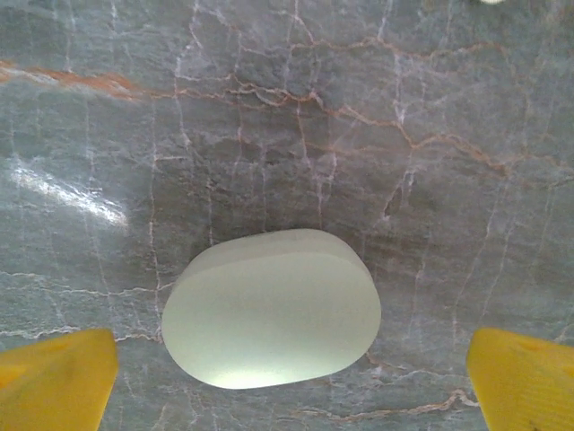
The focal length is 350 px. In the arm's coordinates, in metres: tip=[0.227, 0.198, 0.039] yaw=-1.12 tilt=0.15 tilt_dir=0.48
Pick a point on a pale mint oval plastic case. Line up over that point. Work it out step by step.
Pale mint oval plastic case: at (270, 310)
Spot straight below the gripper: (292, 342)
Offset right in the picture ~ -0.006 m
Offset up in the picture ~ 0.011 m
Picture right, in the arm's axes = (cos(yaw), sin(yaw)) = (cos(-1.12), sin(-1.12)) = (0.436, -0.900)
Picture up, in the arm's axes = (-sin(yaw), cos(yaw)) = (0.900, 0.436)
Move = offset right * picture right + offset up * picture up = -0.006 * (0.436, -0.900) + 0.011 * (0.900, 0.436) = (0.007, 0.010) m
New position = tip + move = (0.227, 0.198) + (0.007, 0.010) = (0.234, 0.208) m
Length of the move = sqrt(0.007**2 + 0.010**2) = 0.012 m
Lined up to begin with (within 0.02 m)? 0.012 < 0.02, so yes
